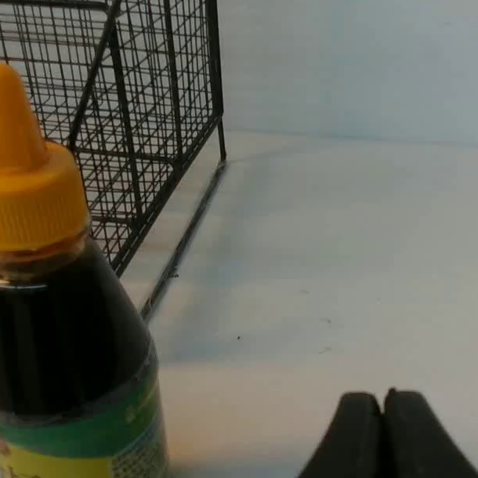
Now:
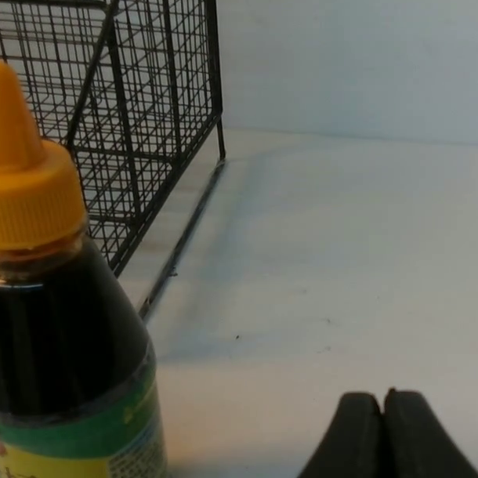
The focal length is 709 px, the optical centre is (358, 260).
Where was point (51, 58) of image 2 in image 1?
[52, 59]
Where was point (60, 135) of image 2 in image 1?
[62, 136]
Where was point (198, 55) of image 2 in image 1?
[199, 56]
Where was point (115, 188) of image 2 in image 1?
[117, 189]
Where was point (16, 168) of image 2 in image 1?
[20, 169]
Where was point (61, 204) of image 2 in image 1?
[64, 206]
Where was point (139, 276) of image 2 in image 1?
[140, 277]
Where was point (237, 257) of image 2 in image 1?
[238, 258]
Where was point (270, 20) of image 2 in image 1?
[271, 22]
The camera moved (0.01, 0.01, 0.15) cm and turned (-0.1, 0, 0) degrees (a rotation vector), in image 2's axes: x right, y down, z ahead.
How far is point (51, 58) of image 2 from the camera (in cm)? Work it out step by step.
Match in image 1: (52, 59)
Lens distortion: small
Corrected for the turn = (52, 59) rotated by (0.1, 0, 0) degrees = (52, 58)
Disparity in x = 52 - 51 = 1 px, too small to triangulate
Depth: about 55.4 cm
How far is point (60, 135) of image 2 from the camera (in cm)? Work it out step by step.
Match in image 1: (62, 136)
Lens distortion: small
Corrected for the turn = (62, 136) rotated by (0.1, 0, 0) degrees = (62, 135)
Disparity in x = 62 - 60 = 2 px, too small to triangulate
Depth: about 52.9 cm
